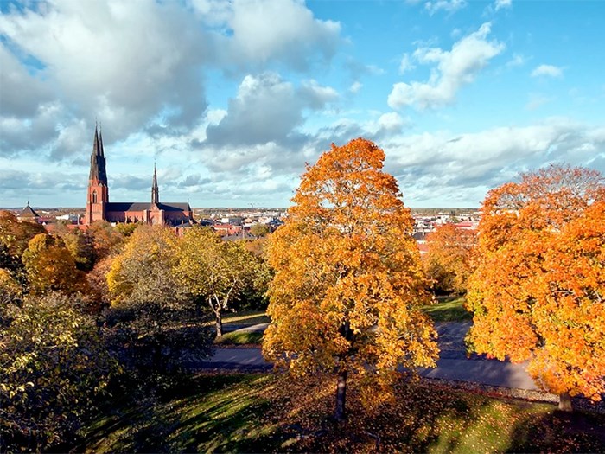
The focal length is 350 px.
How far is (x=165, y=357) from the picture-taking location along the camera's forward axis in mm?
14570

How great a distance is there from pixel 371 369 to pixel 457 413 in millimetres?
3858

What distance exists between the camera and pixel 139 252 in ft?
93.5

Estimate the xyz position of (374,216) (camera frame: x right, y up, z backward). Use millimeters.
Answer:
(2143, 308, -10469)

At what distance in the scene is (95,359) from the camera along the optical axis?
884 centimetres

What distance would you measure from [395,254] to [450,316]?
18.9 meters

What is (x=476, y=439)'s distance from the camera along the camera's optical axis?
10734mm

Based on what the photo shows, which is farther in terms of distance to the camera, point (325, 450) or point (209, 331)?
point (209, 331)

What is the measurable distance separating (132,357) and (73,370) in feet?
17.6

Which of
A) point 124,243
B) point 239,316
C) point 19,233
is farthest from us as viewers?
point 124,243

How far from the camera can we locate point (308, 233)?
37.7ft

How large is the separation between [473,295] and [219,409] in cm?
1045

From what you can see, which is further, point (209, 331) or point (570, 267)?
point (209, 331)

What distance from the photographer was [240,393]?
14.6m

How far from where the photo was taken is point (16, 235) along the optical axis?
3703 cm

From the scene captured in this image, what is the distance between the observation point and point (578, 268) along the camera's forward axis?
1001 cm

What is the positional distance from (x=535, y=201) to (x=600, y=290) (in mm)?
5047

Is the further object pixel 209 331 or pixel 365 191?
pixel 209 331

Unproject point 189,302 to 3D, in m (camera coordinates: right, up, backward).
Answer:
(-5.29, -3.53, -16.55)

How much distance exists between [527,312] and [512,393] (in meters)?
5.33

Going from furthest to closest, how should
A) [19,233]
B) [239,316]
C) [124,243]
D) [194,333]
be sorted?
1. [124,243]
2. [19,233]
3. [239,316]
4. [194,333]

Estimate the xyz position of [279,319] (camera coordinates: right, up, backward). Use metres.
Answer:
(-0.71, -2.87, -10.95)

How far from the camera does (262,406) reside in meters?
12.9
